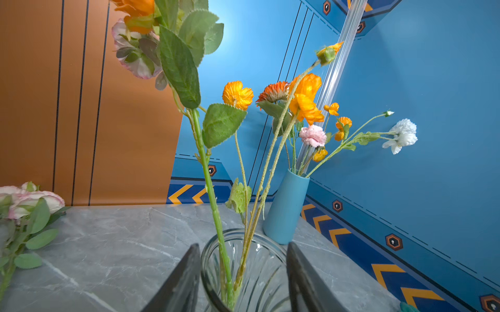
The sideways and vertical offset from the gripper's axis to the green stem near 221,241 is 2.0 centimeters left and 5.8 centimeters down.
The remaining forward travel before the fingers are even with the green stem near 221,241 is 5.3 centimeters.
